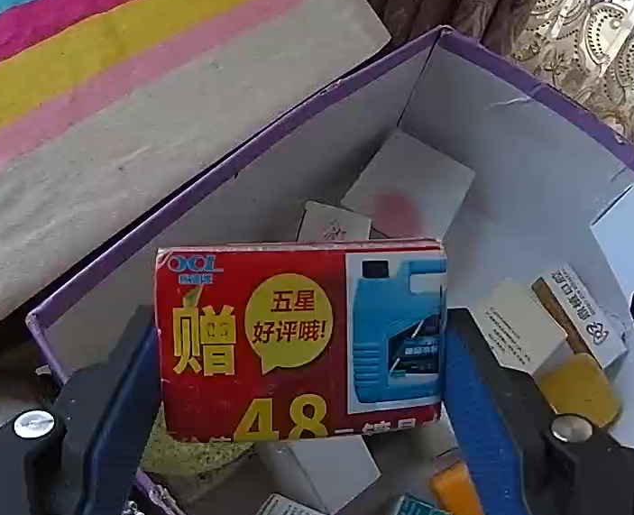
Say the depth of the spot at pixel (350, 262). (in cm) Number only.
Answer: 10.5
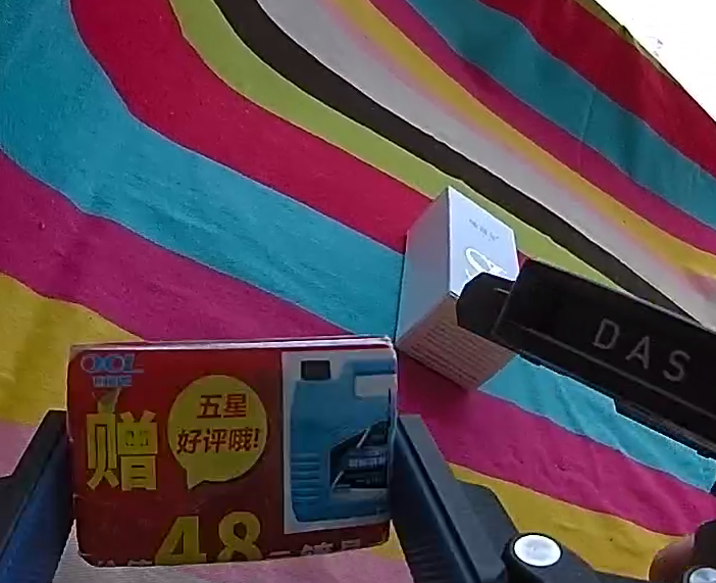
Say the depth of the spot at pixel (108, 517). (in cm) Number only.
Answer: 9.0
